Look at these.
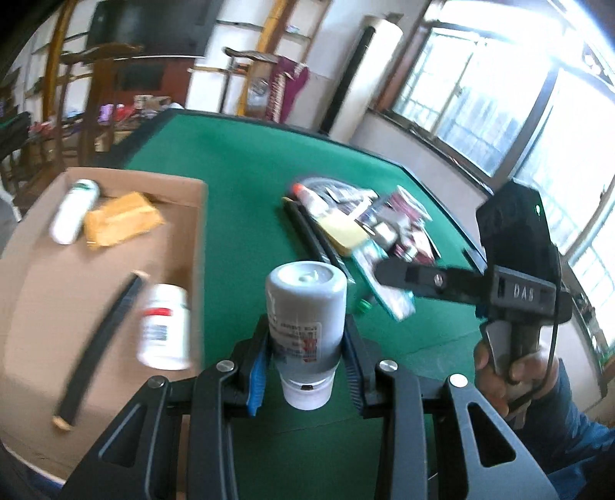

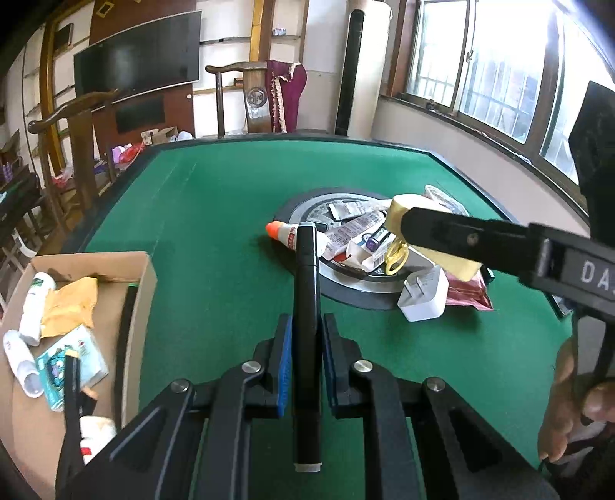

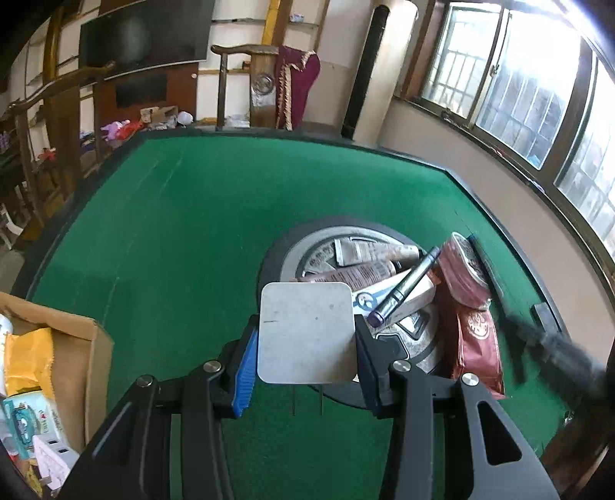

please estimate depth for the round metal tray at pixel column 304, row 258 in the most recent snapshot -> The distance from the camera to the round metal tray at pixel column 304, row 258 in the most recent snapshot is 24.2 cm.
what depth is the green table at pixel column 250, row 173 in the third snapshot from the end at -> From the lens, the green table at pixel column 250, row 173 in the third snapshot from the end is about 38.1 cm away.
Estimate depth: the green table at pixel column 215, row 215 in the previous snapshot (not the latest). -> The green table at pixel column 215, row 215 in the previous snapshot (not the latest) appears at a camera distance of 29.8 cm.
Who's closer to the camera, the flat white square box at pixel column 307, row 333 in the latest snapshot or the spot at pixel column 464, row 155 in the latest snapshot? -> Looking at the flat white square box at pixel column 307, row 333 in the latest snapshot and the spot at pixel column 464, row 155 in the latest snapshot, what sits nearer the lens is the flat white square box at pixel column 307, row 333 in the latest snapshot.
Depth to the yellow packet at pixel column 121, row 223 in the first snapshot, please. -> The yellow packet at pixel column 121, row 223 in the first snapshot is at a depth of 18.1 cm.
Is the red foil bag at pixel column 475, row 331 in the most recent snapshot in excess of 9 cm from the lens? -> yes
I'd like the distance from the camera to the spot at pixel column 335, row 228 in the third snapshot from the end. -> The distance between the lens and the spot at pixel column 335, row 228 in the third snapshot from the end is 30.3 cm.
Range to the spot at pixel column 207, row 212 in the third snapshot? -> Relative to the camera, the spot at pixel column 207, row 212 in the third snapshot sits at a depth of 26.7 cm.
